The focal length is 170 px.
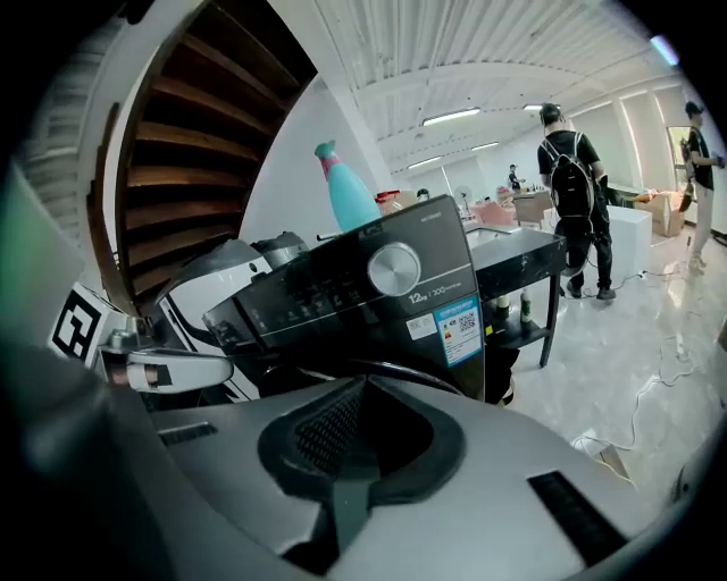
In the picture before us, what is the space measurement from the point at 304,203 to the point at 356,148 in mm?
716

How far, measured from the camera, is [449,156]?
14.490ft

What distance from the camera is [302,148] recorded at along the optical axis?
1.27m

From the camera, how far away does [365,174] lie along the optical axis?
1.41 m

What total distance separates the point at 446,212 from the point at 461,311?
13.8 cm

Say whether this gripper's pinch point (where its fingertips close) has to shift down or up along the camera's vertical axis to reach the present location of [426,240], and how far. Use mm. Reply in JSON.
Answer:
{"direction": "up", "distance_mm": 119}

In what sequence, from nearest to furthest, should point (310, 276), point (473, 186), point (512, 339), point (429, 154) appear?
point (310, 276)
point (512, 339)
point (429, 154)
point (473, 186)

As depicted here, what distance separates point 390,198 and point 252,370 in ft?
3.29

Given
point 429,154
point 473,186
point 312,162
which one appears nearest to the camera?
point 312,162

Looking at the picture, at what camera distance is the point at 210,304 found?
0.53 m

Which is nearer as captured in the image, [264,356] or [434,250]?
[434,250]

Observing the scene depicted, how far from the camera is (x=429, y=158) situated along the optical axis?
14.630 feet

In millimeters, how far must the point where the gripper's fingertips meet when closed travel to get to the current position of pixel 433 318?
166

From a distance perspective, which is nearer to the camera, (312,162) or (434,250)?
(434,250)

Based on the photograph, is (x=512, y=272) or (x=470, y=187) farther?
(x=470, y=187)

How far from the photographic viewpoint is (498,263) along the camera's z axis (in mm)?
554

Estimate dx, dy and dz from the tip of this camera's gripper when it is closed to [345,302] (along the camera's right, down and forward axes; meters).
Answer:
(-0.020, -0.040, 0.132)

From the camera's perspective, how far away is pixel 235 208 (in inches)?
55.30

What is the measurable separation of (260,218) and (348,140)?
3.813 feet

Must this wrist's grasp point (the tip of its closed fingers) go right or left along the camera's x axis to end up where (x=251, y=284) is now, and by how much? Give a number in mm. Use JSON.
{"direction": "left", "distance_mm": 183}

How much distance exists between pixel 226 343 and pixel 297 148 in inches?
70.05

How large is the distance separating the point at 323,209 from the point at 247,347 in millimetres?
1512

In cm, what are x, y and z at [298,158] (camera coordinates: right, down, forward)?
(-62.7, -127.4, 130.8)

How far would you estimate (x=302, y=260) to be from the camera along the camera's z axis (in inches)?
8.85

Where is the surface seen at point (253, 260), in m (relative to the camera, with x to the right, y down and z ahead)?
(-0.559, -0.166, 0.769)

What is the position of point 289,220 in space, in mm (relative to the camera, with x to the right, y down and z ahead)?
(-754, -725, 1552)

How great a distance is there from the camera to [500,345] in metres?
0.78
